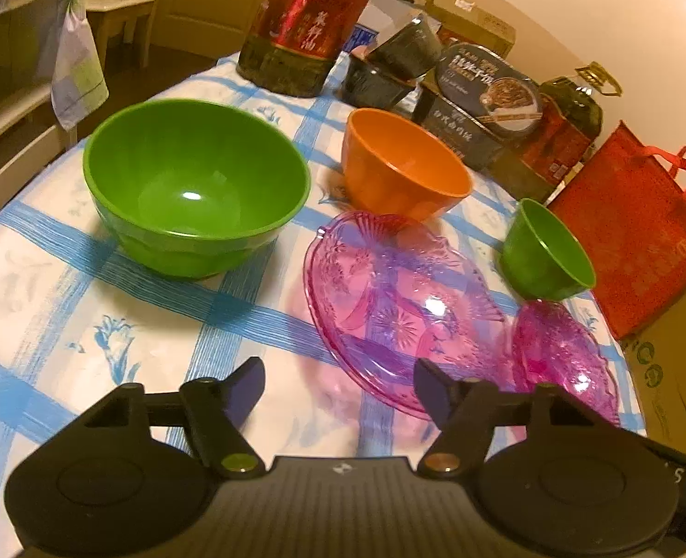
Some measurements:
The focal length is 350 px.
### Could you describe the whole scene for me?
A table with a blue and white patterned cloth holds several colourful bowls and see-through pink dishes. Bottles, packaged food and a red bag sit towards the back and right side. Black gripper parts are visible along the bottom of the view.

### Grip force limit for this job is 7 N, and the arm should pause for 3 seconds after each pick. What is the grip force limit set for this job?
7 N

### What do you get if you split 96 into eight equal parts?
Each part is 12.

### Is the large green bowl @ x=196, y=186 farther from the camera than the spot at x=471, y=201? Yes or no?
no

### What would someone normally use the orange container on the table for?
It is a bowl, normally used for holding or serving food.

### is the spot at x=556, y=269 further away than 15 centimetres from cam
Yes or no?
yes

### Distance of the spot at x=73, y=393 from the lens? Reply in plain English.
Close to 14.0 centimetres.

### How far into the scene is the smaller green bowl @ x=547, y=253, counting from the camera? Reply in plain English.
32.8 centimetres, roughly.

